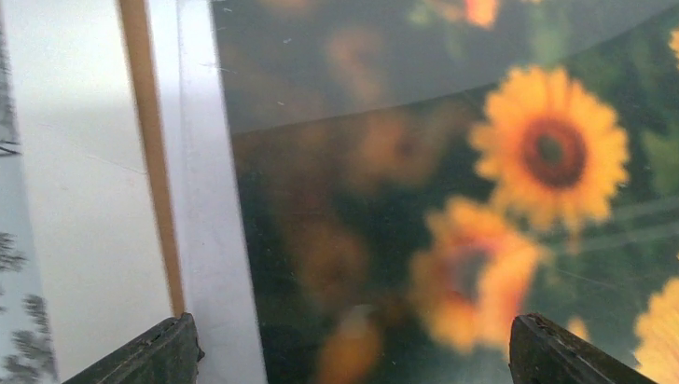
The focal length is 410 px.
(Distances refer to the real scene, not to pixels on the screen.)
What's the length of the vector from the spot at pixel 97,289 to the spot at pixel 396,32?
Straight line: 4.4 inches.

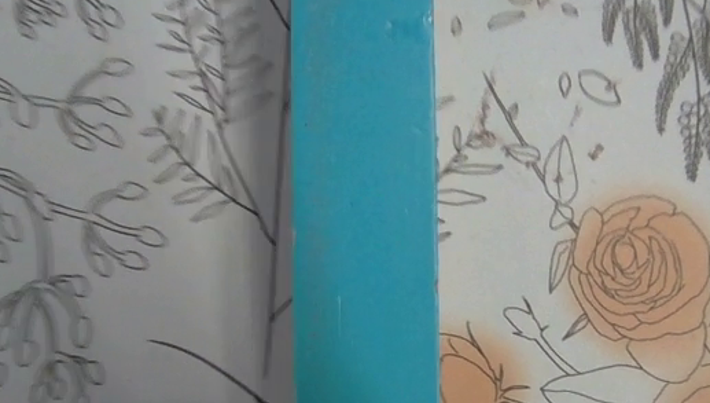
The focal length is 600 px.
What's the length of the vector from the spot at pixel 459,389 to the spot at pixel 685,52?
Straight line: 2.9 inches.

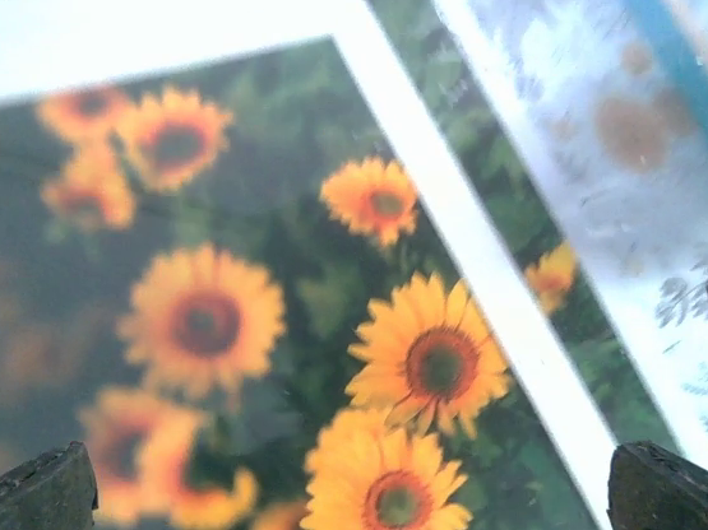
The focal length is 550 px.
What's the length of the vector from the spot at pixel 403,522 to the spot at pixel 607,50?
Straight line: 10.9 inches.

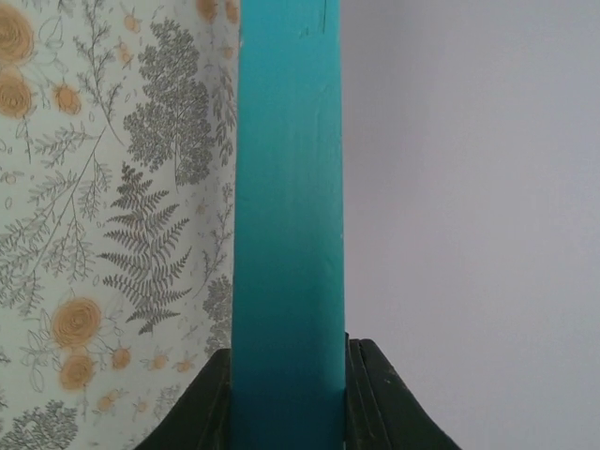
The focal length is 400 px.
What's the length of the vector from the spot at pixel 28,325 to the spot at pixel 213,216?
Straight line: 7.9 inches.

